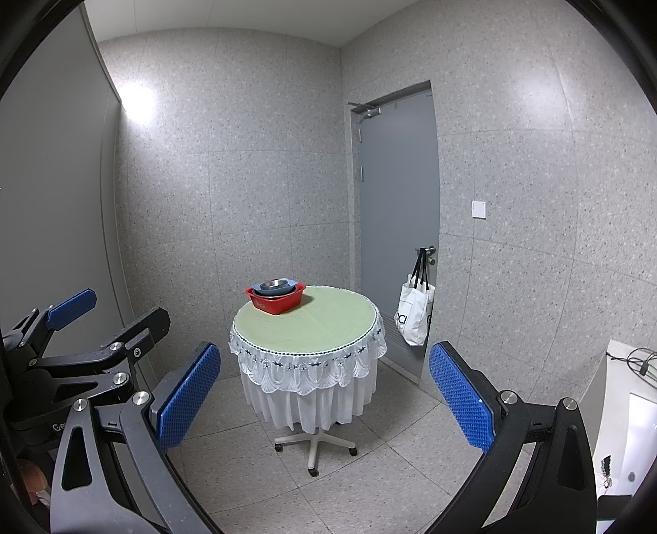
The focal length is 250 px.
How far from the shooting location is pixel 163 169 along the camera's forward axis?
3.838ft

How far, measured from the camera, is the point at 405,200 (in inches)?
55.79

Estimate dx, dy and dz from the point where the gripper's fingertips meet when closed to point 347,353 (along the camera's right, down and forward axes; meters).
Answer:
(0.089, 0.242, 0.621)

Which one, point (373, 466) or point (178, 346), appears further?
point (178, 346)

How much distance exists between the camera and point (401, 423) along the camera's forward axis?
1.162 m

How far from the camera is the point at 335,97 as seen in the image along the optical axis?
158.3cm

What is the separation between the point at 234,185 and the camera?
139.7 centimetres

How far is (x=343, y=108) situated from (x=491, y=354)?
1.810 meters

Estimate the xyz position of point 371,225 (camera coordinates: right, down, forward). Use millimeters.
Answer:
(369, -250, 1724)

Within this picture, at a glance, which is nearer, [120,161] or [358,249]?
[120,161]

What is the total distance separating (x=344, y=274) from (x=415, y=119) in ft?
3.881

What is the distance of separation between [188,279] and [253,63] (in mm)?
1412

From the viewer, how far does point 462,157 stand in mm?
995

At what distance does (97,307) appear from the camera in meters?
0.728

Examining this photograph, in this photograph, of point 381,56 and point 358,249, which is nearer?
point 381,56

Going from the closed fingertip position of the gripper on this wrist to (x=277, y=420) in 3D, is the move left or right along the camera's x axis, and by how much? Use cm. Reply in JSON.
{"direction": "left", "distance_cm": 14.4}

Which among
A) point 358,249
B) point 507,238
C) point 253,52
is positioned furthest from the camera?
point 358,249

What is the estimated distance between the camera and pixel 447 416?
1134mm

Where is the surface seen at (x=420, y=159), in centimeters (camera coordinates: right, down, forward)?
(56.0, -55.6, 124.7)

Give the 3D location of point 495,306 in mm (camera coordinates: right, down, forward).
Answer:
(813, 203, 970)

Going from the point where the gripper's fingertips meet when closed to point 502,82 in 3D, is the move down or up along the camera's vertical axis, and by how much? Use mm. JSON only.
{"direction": "up", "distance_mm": 799}

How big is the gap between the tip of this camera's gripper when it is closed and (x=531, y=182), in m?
1.099

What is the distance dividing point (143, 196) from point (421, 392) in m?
1.989

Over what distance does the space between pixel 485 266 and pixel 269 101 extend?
1524 mm

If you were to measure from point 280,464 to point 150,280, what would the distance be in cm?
120.7

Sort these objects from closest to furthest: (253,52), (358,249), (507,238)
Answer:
1. (507,238)
2. (253,52)
3. (358,249)

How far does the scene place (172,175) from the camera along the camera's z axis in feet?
3.954
